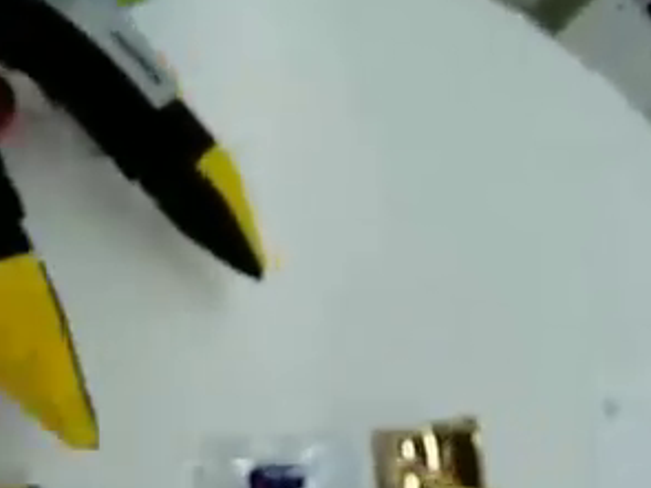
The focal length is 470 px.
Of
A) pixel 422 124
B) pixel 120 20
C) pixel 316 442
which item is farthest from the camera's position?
pixel 422 124

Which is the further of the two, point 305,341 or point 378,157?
point 378,157

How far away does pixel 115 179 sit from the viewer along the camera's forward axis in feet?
0.600

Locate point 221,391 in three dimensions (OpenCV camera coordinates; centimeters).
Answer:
(-3.8, 5.5, 16.6)

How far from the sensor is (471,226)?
0.276m

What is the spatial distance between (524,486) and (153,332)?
0.207m

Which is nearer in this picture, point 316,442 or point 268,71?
point 316,442

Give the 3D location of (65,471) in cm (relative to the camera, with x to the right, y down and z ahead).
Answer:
(-8.5, 7.6, 12.6)

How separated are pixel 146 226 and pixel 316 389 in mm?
96

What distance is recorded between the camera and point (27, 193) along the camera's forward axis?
0.162 m

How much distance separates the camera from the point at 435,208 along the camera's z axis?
26.7 centimetres

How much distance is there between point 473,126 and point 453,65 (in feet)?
0.233

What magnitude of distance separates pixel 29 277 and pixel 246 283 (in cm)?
10.6

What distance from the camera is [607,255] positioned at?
14.32 inches

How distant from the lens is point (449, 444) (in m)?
0.202

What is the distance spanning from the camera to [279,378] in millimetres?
178

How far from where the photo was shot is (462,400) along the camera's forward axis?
21.7 centimetres

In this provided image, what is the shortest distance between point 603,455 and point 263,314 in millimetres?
258

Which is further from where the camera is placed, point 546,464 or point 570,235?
point 570,235

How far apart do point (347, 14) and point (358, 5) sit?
0.025 metres

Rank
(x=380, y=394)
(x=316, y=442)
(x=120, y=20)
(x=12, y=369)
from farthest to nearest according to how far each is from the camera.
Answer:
(x=380, y=394), (x=316, y=442), (x=120, y=20), (x=12, y=369)

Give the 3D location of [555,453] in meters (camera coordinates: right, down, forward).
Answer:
(0.142, 0.117, 0.235)

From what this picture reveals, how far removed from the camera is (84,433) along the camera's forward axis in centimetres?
9.3
